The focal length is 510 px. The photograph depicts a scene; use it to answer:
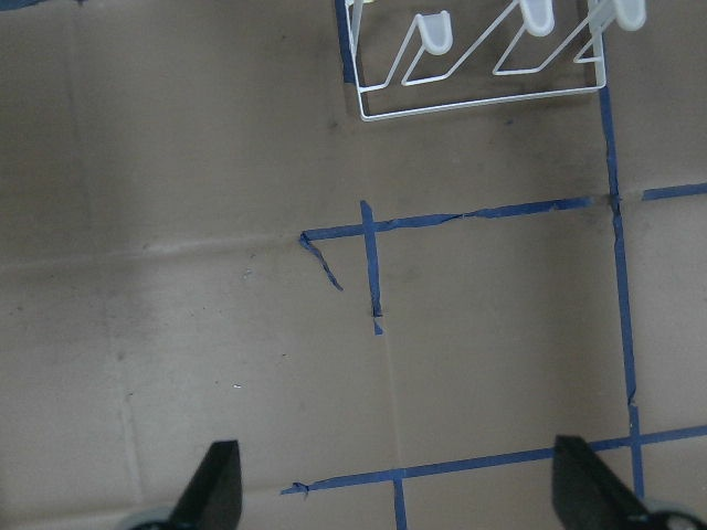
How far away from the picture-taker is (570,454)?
134 millimetres

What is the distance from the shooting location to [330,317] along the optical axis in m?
0.487

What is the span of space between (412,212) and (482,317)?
121 mm

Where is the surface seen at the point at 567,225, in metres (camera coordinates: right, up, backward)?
(0.202, 0.038, -0.492)

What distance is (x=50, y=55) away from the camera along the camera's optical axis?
460 millimetres

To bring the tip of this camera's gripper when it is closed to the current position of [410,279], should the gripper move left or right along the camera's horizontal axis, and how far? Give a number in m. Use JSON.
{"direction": "right", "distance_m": 0.040}

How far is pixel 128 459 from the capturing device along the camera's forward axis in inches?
19.17

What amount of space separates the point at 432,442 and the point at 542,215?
0.797 feet

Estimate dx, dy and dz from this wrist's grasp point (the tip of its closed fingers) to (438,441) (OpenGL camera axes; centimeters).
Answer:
(6.8, -11.4, -33.9)

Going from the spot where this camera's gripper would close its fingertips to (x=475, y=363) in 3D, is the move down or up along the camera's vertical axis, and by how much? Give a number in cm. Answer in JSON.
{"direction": "down", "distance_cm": 3.8}

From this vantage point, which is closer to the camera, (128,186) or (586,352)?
(128,186)

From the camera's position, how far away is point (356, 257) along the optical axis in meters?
0.484

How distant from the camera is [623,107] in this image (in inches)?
19.17

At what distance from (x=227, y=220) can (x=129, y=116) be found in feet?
0.419

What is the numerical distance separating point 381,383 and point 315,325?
0.280 ft

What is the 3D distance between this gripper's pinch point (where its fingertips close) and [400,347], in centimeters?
33.4

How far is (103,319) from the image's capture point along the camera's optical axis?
0.477 meters

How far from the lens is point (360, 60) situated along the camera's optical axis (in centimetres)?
47.3

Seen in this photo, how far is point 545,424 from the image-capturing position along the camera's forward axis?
0.504 m

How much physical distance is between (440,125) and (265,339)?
0.851 ft

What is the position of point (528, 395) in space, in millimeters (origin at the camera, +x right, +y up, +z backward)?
(168, -127, -501)

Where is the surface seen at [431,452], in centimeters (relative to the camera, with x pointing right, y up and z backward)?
(7.3, -18.2, -50.0)

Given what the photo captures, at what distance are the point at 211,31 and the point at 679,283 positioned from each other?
504 millimetres
